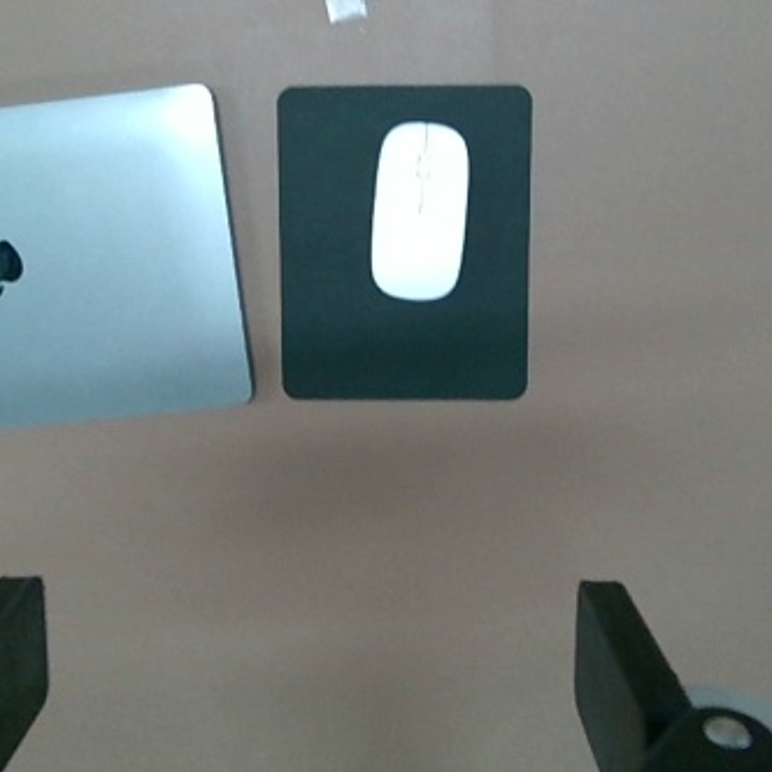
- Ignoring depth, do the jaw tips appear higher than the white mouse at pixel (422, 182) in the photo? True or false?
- False.
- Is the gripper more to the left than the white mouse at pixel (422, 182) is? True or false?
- true
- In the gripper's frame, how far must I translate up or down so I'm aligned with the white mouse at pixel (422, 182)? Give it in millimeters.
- Up 76 mm.
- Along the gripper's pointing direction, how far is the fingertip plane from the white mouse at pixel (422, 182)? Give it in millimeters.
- 428 mm.
